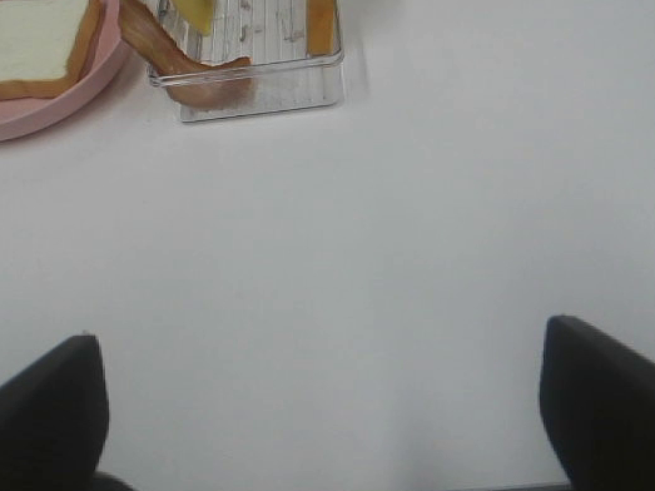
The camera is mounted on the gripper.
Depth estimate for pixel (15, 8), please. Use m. 0.493 meters
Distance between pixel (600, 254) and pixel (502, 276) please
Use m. 0.056 meters
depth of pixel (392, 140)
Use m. 0.420 meters
